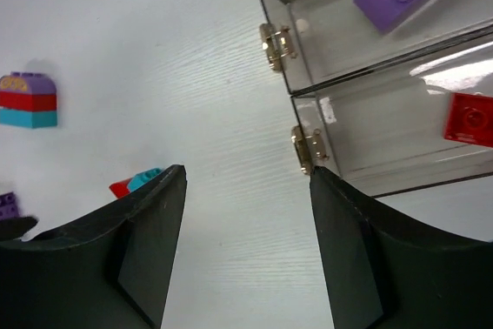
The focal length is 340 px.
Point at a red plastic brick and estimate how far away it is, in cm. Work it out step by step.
Location: (476, 121)
Edge pixels: (472, 144), (481, 96)
Apparent size = √((481 - 472)² + (144 - 96)²) = 49 px
Actual size ≈ 3.2 cm
Distance = focal length × actual size / apparent size = 340 × 3.2 / 49 = 22.2 cm
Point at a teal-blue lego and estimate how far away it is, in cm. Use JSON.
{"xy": [15, 117], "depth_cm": 39.5}
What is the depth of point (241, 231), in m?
0.32
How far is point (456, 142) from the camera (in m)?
0.24
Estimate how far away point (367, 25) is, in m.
0.26
